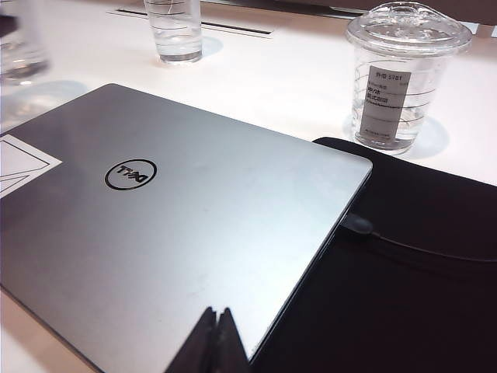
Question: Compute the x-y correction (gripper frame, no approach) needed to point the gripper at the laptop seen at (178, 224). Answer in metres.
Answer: Go 0.044 metres to the left and 0.067 metres down.

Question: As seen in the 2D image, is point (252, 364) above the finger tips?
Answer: No.

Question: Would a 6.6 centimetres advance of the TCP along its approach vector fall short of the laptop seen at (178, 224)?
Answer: yes

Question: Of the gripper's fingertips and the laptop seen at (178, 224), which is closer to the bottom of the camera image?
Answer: The gripper's fingertips are nearer the bottom of the camera image than the laptop seen at (178, 224).

